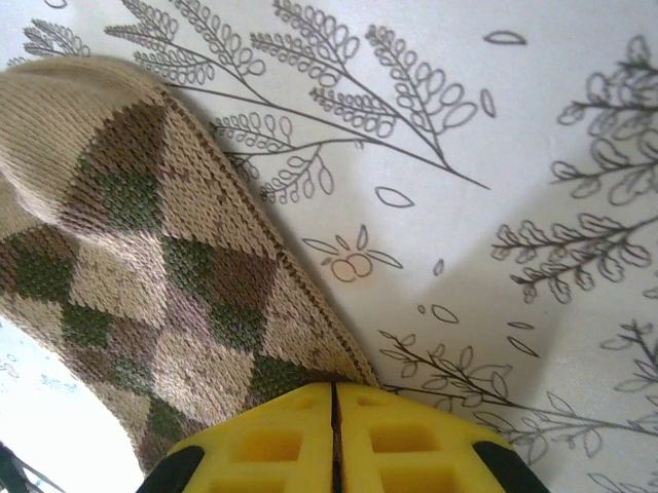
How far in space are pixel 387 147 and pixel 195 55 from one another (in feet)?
0.13

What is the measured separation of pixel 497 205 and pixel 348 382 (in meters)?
0.05

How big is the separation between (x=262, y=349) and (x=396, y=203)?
4.5 centimetres

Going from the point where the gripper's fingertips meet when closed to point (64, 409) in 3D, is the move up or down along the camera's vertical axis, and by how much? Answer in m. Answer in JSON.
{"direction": "down", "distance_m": 0.040}

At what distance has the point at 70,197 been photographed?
83 mm

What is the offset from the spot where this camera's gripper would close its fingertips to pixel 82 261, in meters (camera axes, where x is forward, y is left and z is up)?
(0.008, 0.065, 0.032)

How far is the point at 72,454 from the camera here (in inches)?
8.25

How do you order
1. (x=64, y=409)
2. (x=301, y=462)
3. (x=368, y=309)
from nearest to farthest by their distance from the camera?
(x=301, y=462) < (x=368, y=309) < (x=64, y=409)

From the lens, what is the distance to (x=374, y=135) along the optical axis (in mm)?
64

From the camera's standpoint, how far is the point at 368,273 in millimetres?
76

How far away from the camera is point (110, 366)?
11.2cm

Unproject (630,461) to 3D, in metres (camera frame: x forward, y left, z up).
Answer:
(0.070, -0.053, -0.038)

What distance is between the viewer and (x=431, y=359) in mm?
79

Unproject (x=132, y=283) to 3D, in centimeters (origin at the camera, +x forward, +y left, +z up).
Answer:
(9.7, 4.9, -0.9)

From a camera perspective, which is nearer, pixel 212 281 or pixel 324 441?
pixel 324 441

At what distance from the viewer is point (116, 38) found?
0.08m

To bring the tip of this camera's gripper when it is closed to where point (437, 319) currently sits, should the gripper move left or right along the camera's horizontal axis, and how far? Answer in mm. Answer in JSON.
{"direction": "right", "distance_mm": 18}

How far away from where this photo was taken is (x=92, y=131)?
0.08m

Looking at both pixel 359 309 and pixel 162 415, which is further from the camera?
pixel 162 415

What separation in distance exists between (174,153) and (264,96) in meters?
0.02

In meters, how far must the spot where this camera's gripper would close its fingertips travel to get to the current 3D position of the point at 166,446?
0.07

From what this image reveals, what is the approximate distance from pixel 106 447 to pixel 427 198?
7.65 inches

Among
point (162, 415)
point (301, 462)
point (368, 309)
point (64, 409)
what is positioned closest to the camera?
point (301, 462)

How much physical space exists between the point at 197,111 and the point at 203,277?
3.4 centimetres

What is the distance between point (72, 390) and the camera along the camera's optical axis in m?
0.17

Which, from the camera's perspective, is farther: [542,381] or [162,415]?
[162,415]

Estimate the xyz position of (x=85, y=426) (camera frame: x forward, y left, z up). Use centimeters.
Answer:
(18.1, 11.2, -8.2)
